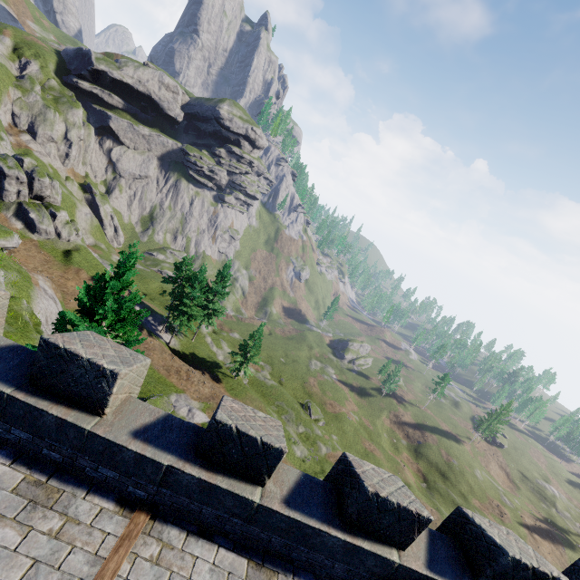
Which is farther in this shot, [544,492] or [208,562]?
[544,492]

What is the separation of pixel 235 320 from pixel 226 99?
58.2 metres

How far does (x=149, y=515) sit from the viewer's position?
4809 mm

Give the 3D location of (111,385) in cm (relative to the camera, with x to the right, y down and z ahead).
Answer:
(-284, 153, 463)

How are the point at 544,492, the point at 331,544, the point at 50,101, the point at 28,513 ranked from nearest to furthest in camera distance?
1. the point at 28,513
2. the point at 331,544
3. the point at 50,101
4. the point at 544,492

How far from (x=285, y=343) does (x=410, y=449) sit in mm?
36623

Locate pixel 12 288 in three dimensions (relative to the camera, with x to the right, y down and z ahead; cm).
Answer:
(-2260, -11, 2359)

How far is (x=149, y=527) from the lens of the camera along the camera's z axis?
4723 mm

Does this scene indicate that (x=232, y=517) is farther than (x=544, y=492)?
No

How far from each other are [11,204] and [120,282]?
39.8m

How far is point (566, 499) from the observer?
71562 mm

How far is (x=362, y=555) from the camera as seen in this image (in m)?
4.99

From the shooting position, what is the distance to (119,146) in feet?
227

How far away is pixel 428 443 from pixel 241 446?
76.2 metres

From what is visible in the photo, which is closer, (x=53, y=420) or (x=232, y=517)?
(x=53, y=420)

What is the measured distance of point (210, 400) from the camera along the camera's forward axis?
36312mm

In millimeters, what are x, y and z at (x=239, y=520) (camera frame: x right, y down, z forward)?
(-854, 3918, 4926)

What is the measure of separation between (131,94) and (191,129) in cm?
1522

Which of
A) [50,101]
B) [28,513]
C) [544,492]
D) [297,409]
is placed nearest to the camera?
[28,513]

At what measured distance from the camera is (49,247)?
127ft

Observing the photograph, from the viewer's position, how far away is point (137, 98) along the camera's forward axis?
69.6 meters

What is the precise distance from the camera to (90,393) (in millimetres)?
4703

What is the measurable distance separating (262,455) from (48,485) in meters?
3.40
